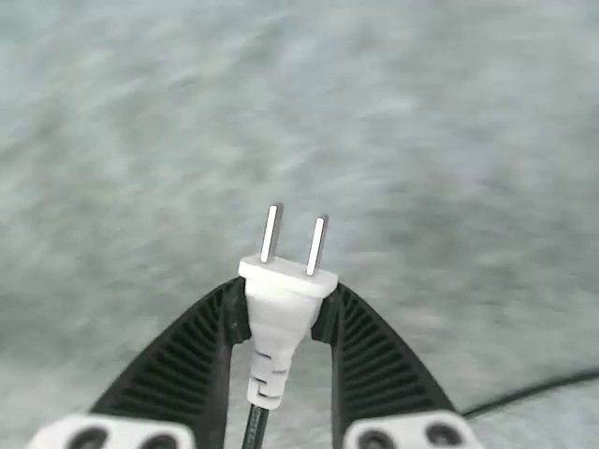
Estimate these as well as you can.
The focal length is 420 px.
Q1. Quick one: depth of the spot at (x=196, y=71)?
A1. approx. 15.4cm

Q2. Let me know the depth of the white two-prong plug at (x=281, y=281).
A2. approx. 11.8cm

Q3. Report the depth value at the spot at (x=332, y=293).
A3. approx. 12.1cm

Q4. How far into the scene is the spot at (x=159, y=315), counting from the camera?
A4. approx. 21.0cm

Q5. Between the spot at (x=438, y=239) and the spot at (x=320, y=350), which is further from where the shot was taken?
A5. the spot at (x=320, y=350)

